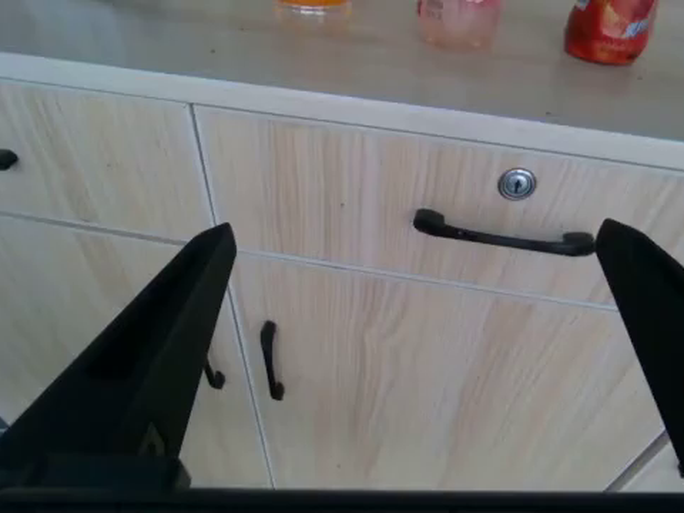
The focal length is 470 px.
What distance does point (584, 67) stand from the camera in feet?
1.138

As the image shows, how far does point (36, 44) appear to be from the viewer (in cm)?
32.7

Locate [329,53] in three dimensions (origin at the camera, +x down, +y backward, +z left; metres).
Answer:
(-0.147, -0.338, 0.008)

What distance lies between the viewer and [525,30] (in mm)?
388

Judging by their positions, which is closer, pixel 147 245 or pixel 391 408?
pixel 147 245

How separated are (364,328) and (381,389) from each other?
0.412 ft

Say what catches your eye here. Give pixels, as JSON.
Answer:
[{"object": "bottle bases", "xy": [458, 17]}]

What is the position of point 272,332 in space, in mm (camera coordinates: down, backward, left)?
(79, -483, 69)

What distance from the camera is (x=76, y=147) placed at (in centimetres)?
36.8

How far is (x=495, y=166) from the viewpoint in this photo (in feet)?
1.000

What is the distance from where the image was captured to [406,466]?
71.7cm

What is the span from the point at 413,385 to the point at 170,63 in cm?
40.0

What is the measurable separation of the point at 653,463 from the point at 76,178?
0.725 m

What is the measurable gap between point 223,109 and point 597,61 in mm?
291

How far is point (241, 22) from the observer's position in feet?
1.216

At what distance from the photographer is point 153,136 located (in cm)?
34.2
